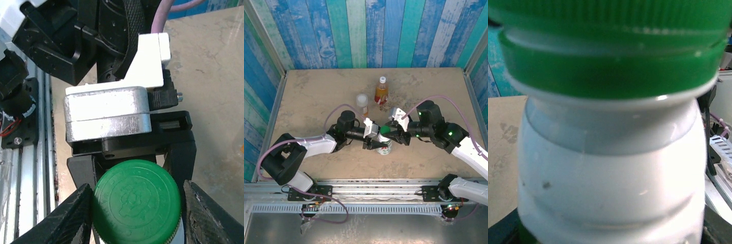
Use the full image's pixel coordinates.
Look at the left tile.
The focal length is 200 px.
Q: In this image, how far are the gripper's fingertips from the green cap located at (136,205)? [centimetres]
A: Close to 1.3 centimetres.
